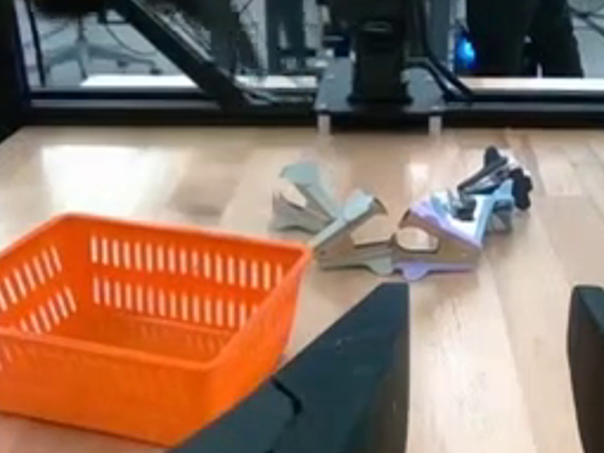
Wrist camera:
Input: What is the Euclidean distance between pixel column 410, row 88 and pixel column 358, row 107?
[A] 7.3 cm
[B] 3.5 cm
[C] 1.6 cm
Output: [A] 7.3 cm
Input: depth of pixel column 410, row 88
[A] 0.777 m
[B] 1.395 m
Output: [A] 0.777 m
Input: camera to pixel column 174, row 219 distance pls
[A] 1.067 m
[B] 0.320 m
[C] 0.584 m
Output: [C] 0.584 m
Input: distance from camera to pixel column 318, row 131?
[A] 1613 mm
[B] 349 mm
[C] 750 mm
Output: [C] 750 mm
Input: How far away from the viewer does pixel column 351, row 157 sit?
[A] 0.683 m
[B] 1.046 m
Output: [A] 0.683 m
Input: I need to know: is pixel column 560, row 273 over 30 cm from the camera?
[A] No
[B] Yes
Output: [B] Yes
